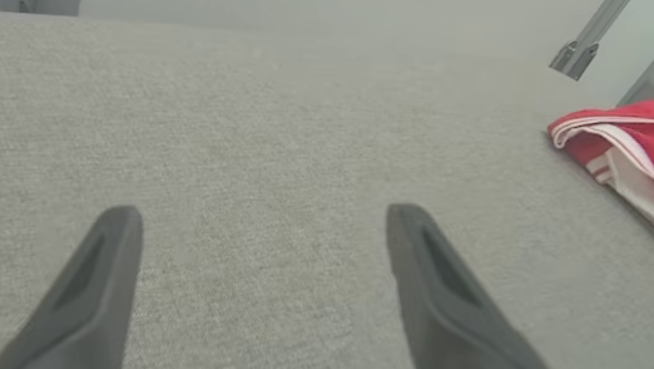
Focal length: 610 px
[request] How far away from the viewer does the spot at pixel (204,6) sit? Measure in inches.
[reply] Close to 28.1 inches.
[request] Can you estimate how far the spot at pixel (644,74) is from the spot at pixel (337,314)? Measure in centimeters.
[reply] My estimate is 111.1 centimeters.
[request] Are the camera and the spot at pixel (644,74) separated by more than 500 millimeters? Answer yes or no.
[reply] yes
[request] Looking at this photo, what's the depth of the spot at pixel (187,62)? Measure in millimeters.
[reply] It's 316 millimeters away.
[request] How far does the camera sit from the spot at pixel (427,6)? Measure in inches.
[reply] It's roughly 35.7 inches from the lens.
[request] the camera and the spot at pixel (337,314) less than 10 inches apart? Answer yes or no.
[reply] yes
